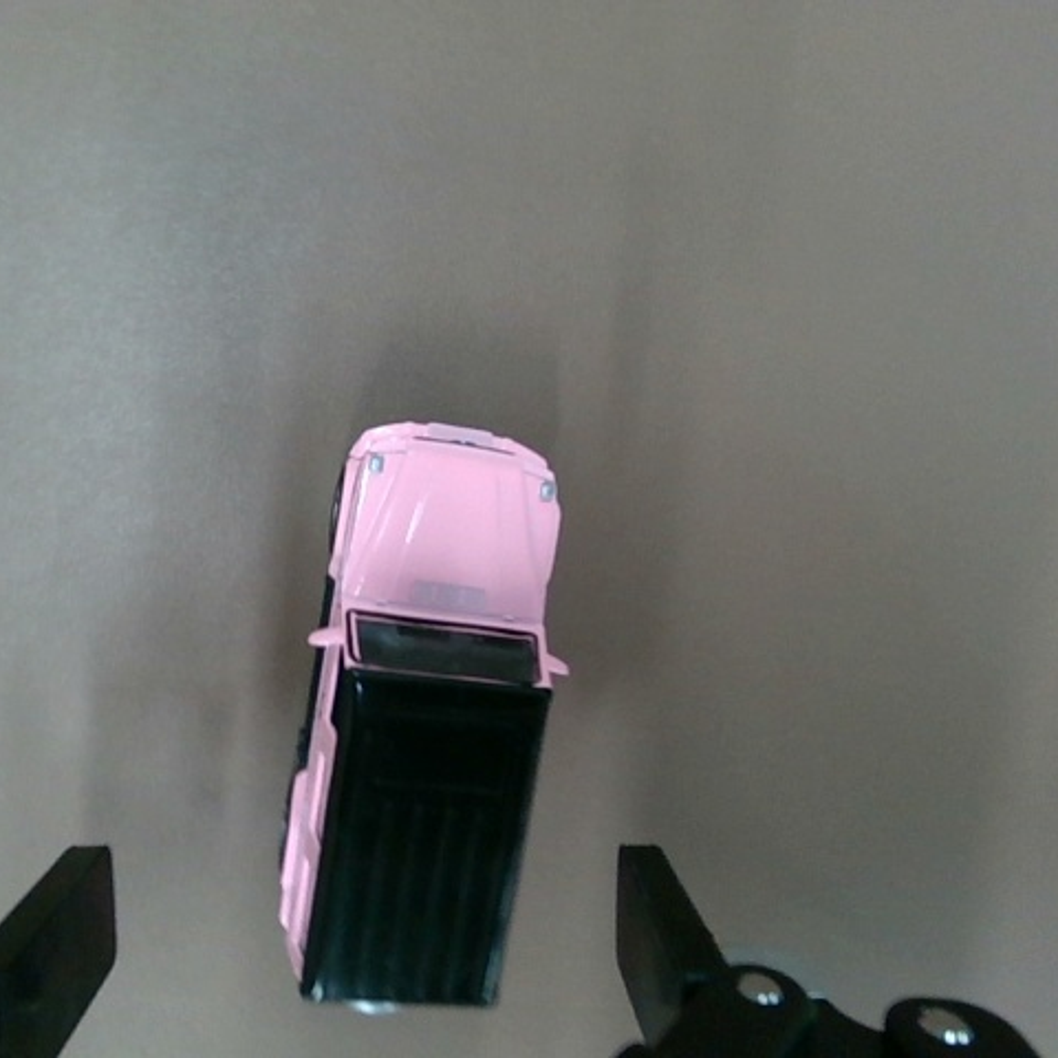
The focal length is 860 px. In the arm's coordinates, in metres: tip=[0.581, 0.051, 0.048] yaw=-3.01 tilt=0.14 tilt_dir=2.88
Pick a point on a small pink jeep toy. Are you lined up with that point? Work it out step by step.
Small pink jeep toy: at (426, 748)
Spot straight below the gripper: (365, 847)
Offset right in the image: about 0.013 m
Offset up in the image: about 0.020 m
Image right, in the arm's axes = (cos(yaw), sin(yaw)) = (cos(-3.01), sin(-3.01)) = (-0.991, -0.131)
Image up, in the arm's axes = (-sin(yaw), cos(yaw)) = (0.131, -0.991)
Move = offset right * image right + offset up * image up = 0.013 * (-0.991, -0.131) + 0.020 * (0.131, -0.991) = (-0.010, -0.022) m
New position = tip + move = (0.581, 0.051) + (-0.010, -0.022) = (0.571, 0.029) m
Length of the move = sqrt((-0.010)^2 + (-0.022)^2) = 0.024 m
Lined up (within 0.02 m)? 0.024 >= 0.02, so no
